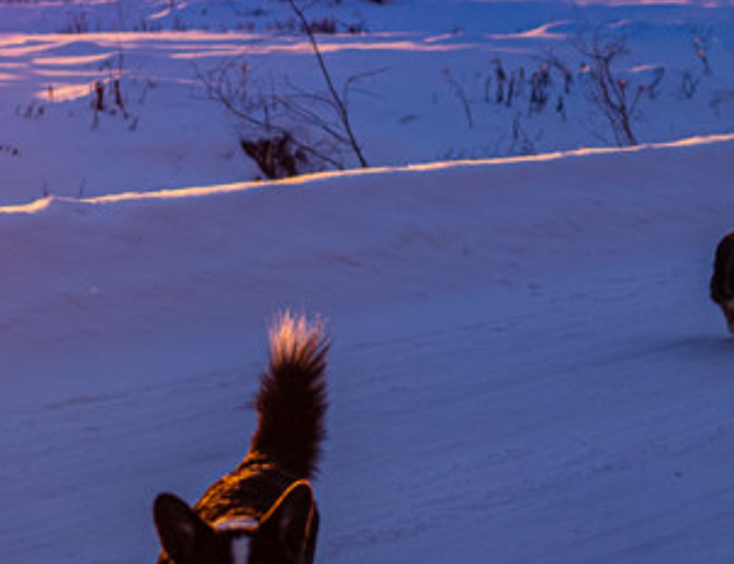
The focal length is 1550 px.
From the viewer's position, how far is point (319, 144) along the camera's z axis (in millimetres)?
13031

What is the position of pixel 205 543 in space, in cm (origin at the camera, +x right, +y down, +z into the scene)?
(-30, 48, 286)

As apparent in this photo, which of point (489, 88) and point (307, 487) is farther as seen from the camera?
point (489, 88)

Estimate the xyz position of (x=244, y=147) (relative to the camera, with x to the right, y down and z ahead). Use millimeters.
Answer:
(-998, -1097, 12581)

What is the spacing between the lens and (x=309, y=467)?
401 centimetres

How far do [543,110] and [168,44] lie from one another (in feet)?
21.2

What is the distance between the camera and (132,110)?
1378 centimetres

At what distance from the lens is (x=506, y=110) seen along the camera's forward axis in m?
15.8

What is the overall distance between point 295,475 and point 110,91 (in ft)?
37.3

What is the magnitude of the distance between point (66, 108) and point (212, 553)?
11270 millimetres

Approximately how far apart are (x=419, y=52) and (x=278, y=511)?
54.1ft

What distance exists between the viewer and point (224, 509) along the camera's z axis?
325 cm

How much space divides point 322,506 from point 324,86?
38.0 ft

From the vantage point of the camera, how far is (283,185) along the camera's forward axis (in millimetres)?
8191

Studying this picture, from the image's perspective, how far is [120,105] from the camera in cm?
1377

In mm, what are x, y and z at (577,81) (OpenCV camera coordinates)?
(2417, -2305, 17709)

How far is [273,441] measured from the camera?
13.0ft

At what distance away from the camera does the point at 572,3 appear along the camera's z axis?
3260cm

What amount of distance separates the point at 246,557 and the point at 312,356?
4.00 ft
